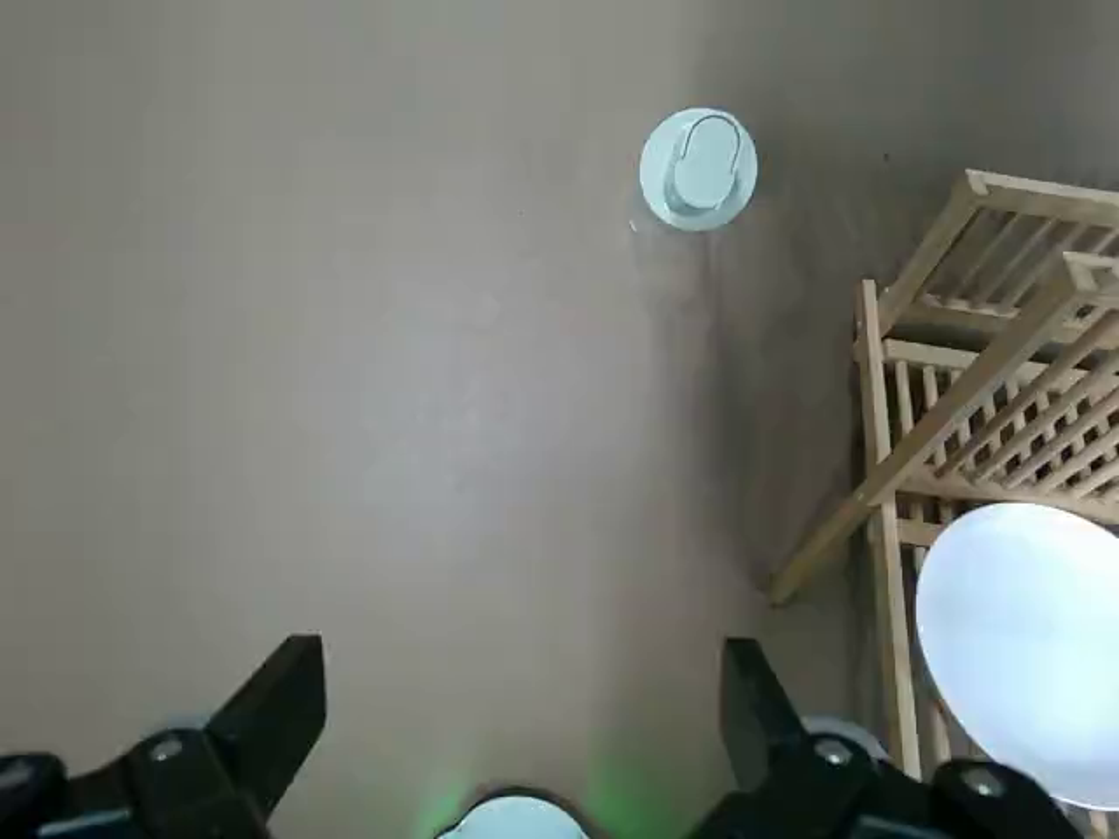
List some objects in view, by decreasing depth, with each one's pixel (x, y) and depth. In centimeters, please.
- white round object: [1018, 605], 44.5 cm
- wooden dish rack: [988, 367], 36.3 cm
- white round object: [698, 168], 32.3 cm

